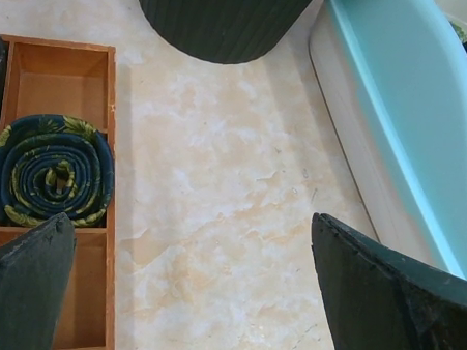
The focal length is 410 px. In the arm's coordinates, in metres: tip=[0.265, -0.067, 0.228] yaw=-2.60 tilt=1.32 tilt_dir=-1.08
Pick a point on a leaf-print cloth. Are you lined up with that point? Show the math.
Leaf-print cloth: at (51, 161)
Going straight down, the gripper lands at: (138, 302)
Error right in the image ≈ -0.081 m
Error up in the image ≈ 0.100 m
Image right, in the arm's axes = (cos(yaw), sin(yaw)) = (cos(-2.60), sin(-2.60)) = (-0.857, -0.516)
Image up, in the arm's axes = (-sin(yaw), cos(yaw)) = (0.516, -0.857)
Move = error right · image right + error up · image up = -0.081 · (-0.857, -0.516) + 0.100 · (0.516, -0.857) = (0.121, -0.044) m
Target = tip + move = (0.265, -0.067) + (0.121, -0.044) = (0.386, -0.111) m
Distance to move = √(0.121² + (-0.044)²) = 0.129 m
Lined up (within 0.02 m)? 0.129 ≥ 0.02, so no
